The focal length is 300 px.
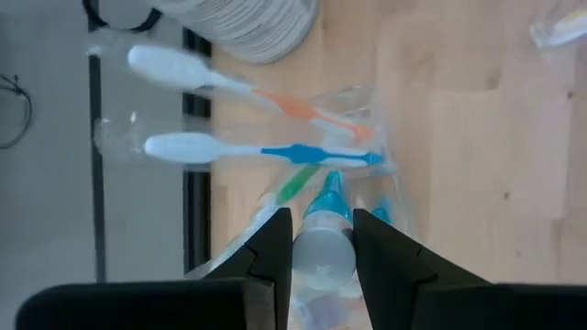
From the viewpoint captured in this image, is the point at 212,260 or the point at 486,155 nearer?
the point at 486,155

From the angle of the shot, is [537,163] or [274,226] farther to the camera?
[537,163]

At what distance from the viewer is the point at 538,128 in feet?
0.72

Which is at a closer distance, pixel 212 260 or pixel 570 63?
pixel 570 63

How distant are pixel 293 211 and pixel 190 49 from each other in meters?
0.18

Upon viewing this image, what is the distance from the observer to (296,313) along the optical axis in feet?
0.92

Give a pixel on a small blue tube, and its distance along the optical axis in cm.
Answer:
[326,240], 9.1 cm

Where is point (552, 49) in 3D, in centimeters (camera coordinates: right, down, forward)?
(18.7, -8.7, 21.5)

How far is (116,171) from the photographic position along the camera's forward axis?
1.39 m

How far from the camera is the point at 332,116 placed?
261 millimetres

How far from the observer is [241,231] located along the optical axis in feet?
0.95

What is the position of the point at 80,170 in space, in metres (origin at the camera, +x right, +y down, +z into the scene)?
(-1.068, 0.010, 1.458)

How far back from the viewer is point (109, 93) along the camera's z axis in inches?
54.12

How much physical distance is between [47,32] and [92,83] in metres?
0.39

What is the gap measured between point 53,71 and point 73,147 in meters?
0.39

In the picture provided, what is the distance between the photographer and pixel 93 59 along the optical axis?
1.39 m

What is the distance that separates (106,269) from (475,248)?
167.6 centimetres

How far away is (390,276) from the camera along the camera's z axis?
7.2 cm
